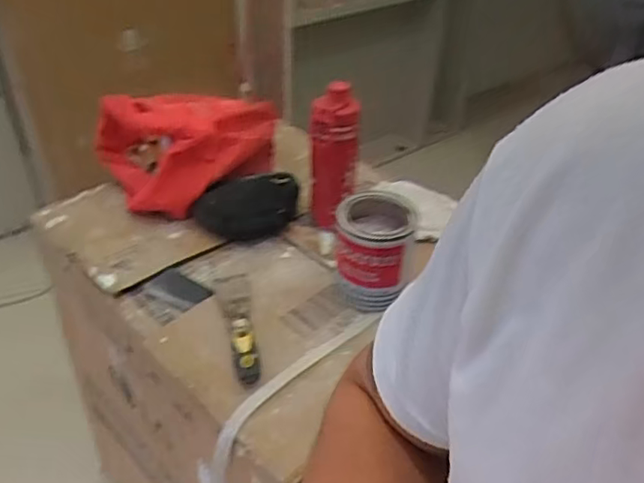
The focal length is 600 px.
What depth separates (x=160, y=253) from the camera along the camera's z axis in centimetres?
91.6

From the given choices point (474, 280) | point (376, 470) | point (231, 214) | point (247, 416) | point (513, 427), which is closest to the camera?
point (513, 427)

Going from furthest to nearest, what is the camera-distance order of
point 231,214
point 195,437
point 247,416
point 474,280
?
1. point 231,214
2. point 195,437
3. point 247,416
4. point 474,280

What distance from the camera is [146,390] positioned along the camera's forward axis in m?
0.881

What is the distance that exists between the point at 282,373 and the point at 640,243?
0.565 m

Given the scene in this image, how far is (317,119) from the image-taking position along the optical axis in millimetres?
864

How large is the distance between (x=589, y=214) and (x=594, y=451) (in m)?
0.085

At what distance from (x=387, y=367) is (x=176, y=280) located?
58.1 cm

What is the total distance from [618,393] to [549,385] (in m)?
0.027

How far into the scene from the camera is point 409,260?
0.773m

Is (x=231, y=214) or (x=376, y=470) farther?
(x=231, y=214)

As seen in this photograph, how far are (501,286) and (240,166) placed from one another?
810mm

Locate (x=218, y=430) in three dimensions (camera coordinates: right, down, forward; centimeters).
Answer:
(-12.6, 23.0, 72.5)

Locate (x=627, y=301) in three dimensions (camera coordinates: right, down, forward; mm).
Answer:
(107, 21, 209)

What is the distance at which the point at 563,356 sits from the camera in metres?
0.224

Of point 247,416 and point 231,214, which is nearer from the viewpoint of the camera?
point 247,416

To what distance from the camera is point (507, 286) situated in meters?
0.248

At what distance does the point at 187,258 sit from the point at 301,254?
17.3cm

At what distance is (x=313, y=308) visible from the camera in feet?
2.703

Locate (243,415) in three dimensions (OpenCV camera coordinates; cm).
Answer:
(-9.1, 20.0, 68.7)

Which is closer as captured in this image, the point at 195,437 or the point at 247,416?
the point at 247,416

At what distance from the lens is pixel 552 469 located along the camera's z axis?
0.224m

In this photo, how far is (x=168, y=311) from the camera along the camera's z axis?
840mm
